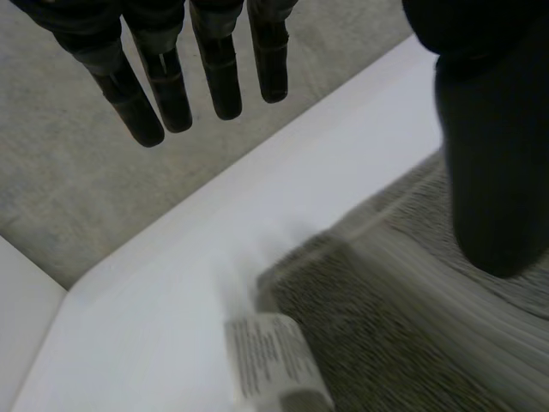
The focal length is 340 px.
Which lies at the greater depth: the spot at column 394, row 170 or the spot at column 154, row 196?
The spot at column 154, row 196.
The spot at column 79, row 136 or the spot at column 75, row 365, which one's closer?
The spot at column 75, row 365.
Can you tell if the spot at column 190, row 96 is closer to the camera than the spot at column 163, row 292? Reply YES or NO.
NO.
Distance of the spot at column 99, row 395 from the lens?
27.0 cm.
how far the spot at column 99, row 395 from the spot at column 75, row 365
8.6 cm.
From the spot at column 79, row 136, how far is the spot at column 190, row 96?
18.4 cm.
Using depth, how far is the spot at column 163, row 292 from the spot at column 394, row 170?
25.6 cm.
